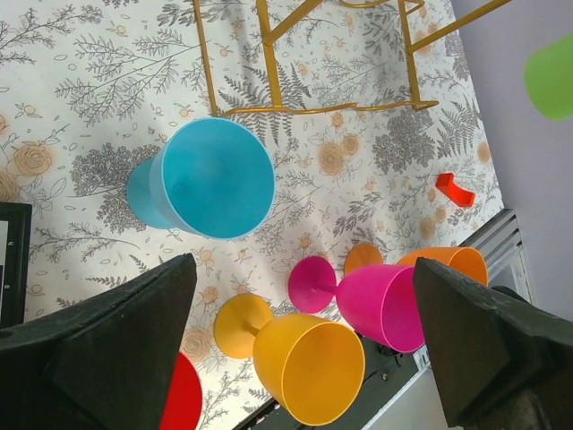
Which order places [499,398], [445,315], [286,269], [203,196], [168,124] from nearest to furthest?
1. [499,398]
2. [445,315]
3. [203,196]
4. [168,124]
5. [286,269]

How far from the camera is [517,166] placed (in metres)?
0.718

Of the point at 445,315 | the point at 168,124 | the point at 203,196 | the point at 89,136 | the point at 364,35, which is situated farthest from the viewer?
the point at 364,35

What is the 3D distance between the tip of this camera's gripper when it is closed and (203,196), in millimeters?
219

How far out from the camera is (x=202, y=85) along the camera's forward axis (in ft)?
1.429

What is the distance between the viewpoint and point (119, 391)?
0.306ft

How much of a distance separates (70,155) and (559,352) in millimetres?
403

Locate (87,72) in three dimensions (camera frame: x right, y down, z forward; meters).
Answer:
(-0.189, -0.136, 0.378)

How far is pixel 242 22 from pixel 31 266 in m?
0.341

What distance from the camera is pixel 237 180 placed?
315 mm

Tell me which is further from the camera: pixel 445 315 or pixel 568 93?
pixel 568 93

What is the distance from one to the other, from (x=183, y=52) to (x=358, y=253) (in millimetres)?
337

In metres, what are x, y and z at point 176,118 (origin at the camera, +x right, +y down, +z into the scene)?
(-0.117, -0.103, 0.421)

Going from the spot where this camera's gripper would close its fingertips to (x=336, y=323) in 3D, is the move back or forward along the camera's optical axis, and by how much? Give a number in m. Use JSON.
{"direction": "forward", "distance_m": 0.173}

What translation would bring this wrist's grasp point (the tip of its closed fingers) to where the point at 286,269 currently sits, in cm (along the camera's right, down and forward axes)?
(-0.6, 4.8, 33.8)

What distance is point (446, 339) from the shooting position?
0.369 feet

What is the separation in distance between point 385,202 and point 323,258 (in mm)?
141

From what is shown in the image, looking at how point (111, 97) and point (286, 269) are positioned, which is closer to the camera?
point (111, 97)

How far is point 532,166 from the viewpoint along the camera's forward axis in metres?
0.694

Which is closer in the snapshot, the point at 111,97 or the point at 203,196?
the point at 203,196

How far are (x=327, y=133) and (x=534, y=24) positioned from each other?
1.348 ft

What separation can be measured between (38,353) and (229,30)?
0.453 m

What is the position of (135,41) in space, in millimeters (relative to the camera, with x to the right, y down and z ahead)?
(-153, -176, 401)

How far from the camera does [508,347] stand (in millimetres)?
77

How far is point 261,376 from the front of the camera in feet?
1.067

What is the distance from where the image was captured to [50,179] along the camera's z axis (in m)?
0.362

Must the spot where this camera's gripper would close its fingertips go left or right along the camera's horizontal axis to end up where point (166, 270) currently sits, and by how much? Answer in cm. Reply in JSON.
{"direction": "left", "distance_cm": 4.6}
